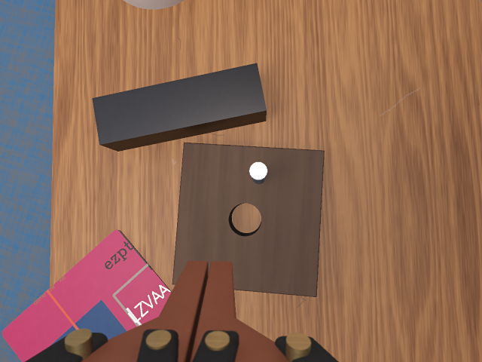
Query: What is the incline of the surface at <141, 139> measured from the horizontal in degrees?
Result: 89
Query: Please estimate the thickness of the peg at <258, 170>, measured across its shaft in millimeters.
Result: 7
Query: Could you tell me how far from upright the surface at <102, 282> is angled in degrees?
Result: 90
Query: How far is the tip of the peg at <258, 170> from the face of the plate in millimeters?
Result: 32
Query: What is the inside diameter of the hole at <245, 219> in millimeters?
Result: 16
